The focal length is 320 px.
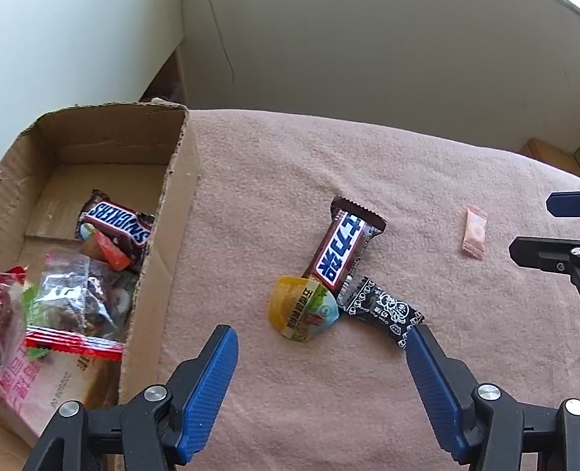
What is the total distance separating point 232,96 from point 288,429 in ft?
2.40

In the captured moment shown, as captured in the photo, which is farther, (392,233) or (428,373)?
(392,233)

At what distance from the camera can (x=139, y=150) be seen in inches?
9.17

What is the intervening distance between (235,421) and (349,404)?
70 millimetres

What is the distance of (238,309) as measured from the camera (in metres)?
0.20

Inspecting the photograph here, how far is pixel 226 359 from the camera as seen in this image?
10.3 cm

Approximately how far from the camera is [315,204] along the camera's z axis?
23.7cm

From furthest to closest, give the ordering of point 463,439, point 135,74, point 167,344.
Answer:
point 135,74 → point 167,344 → point 463,439

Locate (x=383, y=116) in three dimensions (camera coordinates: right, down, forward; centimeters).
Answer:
(23.1, -30.3, 73.1)

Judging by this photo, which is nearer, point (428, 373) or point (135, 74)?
point (428, 373)

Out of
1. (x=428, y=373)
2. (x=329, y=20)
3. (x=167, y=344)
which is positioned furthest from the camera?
(x=329, y=20)

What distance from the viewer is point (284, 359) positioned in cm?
18.3

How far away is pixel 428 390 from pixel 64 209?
27.8cm

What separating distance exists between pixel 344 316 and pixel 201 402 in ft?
0.44

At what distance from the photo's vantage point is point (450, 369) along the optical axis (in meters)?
0.08

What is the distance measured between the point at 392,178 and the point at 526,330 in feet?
0.57

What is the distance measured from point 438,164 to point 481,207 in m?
0.06

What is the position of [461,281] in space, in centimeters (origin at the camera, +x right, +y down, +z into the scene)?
(12.9, 3.5, 21.2)

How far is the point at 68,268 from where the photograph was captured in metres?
0.15

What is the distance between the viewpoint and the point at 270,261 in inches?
8.37

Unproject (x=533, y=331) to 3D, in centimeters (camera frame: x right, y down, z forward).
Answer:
(19.7, 7.9, 19.3)

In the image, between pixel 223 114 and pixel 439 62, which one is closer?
pixel 223 114

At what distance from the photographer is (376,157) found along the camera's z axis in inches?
10.40
